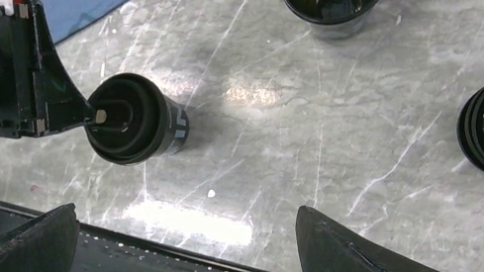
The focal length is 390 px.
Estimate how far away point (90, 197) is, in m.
0.52
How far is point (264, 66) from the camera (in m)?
0.43
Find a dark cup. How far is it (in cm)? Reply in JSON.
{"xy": [145, 126], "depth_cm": 35.8}
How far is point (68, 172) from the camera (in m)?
0.53
